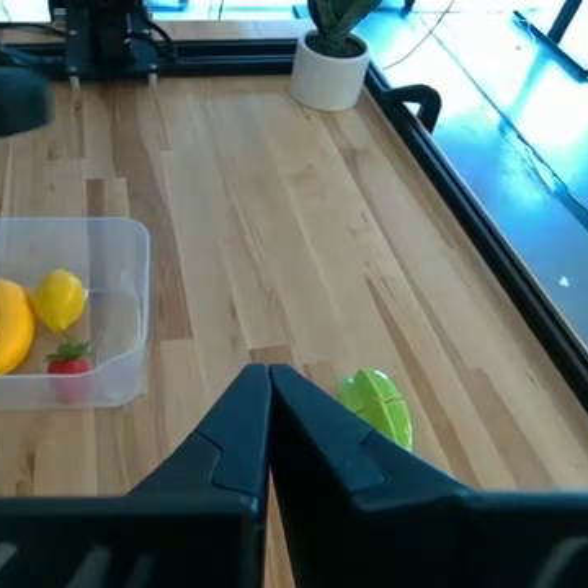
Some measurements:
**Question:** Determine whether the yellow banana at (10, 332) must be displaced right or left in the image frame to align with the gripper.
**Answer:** right

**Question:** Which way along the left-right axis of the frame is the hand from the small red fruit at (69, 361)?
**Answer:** right

